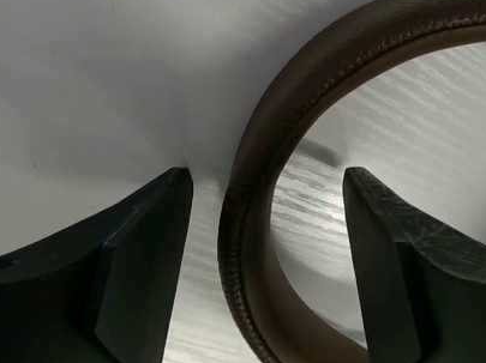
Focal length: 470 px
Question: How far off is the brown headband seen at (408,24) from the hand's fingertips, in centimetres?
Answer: 6.7 cm

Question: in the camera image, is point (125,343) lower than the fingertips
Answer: yes

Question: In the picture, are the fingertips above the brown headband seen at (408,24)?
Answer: no

